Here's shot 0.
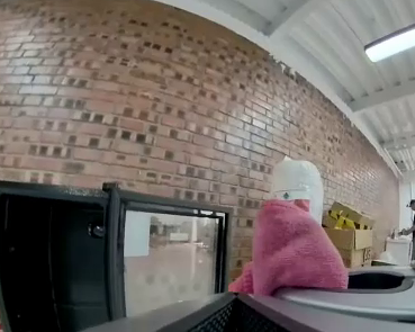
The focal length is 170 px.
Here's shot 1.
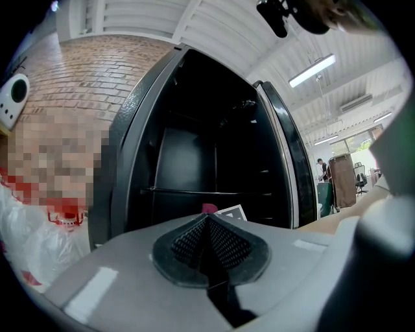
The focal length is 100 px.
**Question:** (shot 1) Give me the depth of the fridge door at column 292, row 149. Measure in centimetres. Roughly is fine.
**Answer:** 23 centimetres.

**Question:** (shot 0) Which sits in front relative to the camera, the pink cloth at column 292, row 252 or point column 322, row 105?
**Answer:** The pink cloth at column 292, row 252.

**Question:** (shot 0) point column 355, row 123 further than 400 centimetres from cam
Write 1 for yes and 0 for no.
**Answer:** 0

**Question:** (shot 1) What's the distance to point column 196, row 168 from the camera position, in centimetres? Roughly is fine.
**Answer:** 46 centimetres.

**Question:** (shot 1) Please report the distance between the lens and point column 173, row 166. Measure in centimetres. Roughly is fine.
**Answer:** 40 centimetres.

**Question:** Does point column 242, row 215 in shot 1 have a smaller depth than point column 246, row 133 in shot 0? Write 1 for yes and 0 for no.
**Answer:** 1

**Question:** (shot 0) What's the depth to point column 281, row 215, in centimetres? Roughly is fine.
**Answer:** 11 centimetres.

